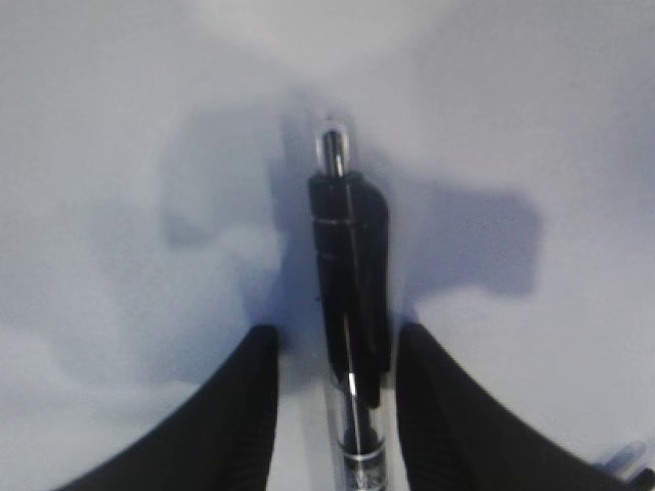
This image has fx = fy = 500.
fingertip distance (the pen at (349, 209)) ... 0.041 metres.
